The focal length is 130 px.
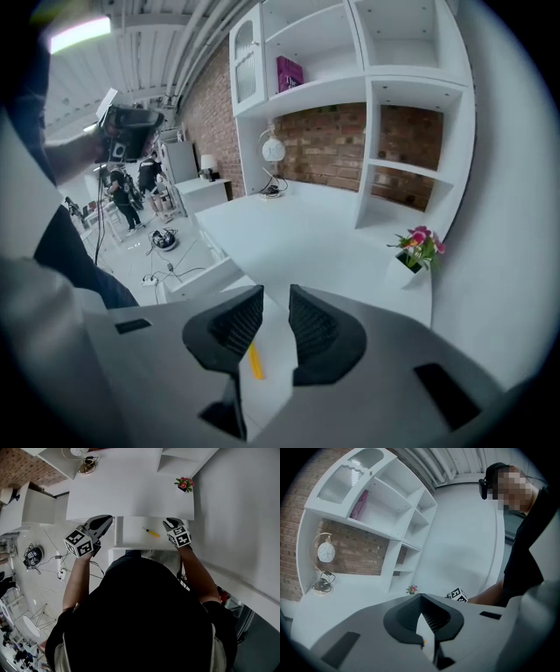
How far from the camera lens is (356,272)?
304mm

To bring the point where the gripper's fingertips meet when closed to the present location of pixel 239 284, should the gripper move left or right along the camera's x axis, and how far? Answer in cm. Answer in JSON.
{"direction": "left", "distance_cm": 14.5}

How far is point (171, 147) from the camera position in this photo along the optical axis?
1.830 metres

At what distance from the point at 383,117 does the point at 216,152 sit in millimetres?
1904

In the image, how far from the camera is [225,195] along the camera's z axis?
166.5 centimetres

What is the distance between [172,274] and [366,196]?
1.953 metres

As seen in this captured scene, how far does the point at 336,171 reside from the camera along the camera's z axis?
0.706 meters

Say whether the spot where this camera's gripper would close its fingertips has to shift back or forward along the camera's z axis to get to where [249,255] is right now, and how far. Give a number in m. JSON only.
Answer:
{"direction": "forward", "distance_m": 0.286}

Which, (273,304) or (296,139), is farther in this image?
(296,139)

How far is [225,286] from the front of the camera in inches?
17.43

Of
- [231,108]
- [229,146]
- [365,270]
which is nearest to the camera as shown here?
[365,270]

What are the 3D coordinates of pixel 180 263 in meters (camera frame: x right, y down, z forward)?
(-1.282, 0.511, 1.425)

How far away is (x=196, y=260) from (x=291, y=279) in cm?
163.4

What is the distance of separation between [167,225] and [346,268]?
10.530 ft

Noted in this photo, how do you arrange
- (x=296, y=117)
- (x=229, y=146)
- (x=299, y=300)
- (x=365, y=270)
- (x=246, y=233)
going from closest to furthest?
(x=299, y=300), (x=365, y=270), (x=246, y=233), (x=296, y=117), (x=229, y=146)

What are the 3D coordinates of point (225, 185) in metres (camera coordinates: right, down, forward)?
(-0.738, -0.503, 1.662)

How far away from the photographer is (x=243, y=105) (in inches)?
21.64

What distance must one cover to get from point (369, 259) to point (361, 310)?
34.9 cm

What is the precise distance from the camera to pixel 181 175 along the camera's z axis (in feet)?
6.991

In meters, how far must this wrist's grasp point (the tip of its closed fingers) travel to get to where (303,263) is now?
0.260

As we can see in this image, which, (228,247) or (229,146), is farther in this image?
(229,146)

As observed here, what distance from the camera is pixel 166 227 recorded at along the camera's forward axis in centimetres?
219.6

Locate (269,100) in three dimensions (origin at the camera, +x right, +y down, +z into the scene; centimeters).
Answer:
(-4.6, -54.5, 46.1)

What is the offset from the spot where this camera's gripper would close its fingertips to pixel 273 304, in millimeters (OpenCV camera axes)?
(-15, 206, 271)

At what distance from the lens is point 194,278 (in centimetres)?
37.7

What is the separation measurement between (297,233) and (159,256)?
2.151 m

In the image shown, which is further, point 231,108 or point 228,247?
point 231,108
